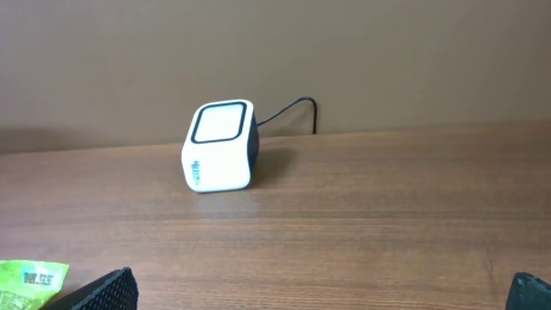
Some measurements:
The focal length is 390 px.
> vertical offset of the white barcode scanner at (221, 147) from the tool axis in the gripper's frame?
Shift 5.3 in down.
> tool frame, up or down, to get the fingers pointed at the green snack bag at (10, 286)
You'd move down.
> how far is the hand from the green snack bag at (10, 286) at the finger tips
16.2 in in a straight line.
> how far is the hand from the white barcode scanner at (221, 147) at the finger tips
16.6 in in a straight line.
